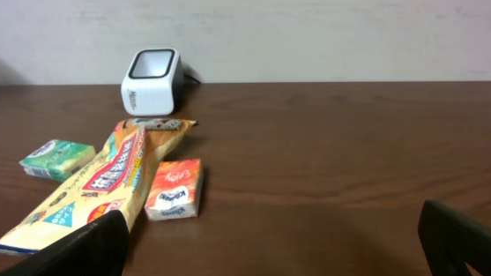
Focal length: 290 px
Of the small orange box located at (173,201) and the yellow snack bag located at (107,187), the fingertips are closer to the small orange box.
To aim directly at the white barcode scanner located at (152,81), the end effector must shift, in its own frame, down.
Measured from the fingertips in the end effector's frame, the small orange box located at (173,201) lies 9.7 cm to the left, 11.7 cm down and 16.1 cm forward.
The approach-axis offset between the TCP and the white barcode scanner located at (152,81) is 39.2 cm.
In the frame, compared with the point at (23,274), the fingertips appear higher.
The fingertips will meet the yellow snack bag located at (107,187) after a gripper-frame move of 17.0 cm to the left, 11.0 cm down and 17.5 cm forward.
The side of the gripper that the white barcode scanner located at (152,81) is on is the left.
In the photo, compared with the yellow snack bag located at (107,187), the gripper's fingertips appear lower.
